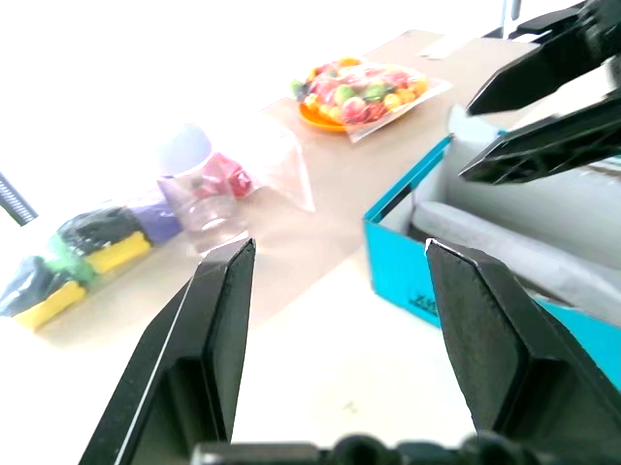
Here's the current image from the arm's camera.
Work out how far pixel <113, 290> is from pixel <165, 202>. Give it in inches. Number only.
4.5

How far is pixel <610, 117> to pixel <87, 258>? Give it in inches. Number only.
18.6

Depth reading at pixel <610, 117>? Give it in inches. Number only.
5.6

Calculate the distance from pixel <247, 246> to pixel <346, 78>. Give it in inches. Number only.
21.2

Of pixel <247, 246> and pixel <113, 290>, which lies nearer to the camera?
pixel <247, 246>

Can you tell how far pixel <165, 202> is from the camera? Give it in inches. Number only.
17.5

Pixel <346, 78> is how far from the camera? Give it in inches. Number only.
22.5

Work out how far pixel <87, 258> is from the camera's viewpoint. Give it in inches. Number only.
16.9

